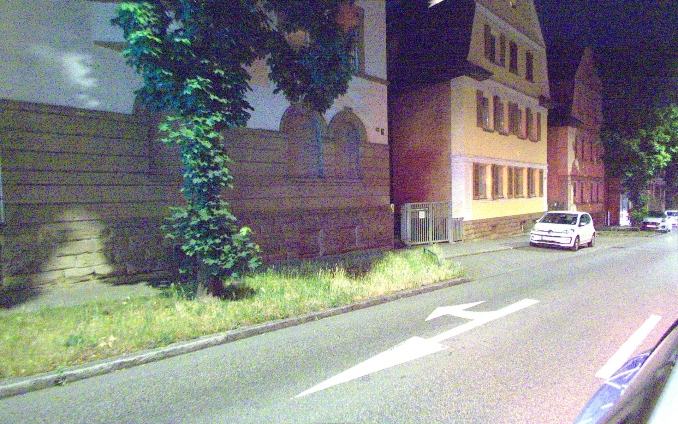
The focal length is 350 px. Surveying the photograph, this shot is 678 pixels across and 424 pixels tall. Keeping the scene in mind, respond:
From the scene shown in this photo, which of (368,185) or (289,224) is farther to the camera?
(368,185)

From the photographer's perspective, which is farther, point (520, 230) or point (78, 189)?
point (520, 230)

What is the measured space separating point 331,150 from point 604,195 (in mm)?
28863

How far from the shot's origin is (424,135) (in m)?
16.1

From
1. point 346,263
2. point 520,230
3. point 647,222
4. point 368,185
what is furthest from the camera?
point 647,222

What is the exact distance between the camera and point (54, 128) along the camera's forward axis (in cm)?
592

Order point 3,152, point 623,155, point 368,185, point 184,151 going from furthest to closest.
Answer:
point 623,155, point 368,185, point 3,152, point 184,151

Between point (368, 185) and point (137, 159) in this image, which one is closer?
point (137, 159)

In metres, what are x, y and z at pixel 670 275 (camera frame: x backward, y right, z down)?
(-8.04, 7.70, 1.50)

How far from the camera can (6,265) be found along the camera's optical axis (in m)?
5.52

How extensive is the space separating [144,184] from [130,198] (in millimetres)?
356

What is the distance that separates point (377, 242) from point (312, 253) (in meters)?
2.43

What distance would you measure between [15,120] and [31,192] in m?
1.12

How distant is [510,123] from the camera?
17172mm

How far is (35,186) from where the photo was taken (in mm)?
5773

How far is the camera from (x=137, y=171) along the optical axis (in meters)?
6.74

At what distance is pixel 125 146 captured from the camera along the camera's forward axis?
662 cm

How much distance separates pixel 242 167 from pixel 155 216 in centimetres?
211

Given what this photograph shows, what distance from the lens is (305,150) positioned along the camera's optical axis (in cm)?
950

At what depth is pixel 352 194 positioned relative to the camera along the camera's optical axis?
34.3 ft

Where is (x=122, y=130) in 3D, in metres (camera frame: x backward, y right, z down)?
(-6.58, -3.98, -1.40)

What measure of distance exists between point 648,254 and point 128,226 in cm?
1552

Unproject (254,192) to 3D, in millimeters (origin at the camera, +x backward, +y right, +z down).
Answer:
(-8356, -1909, -352)
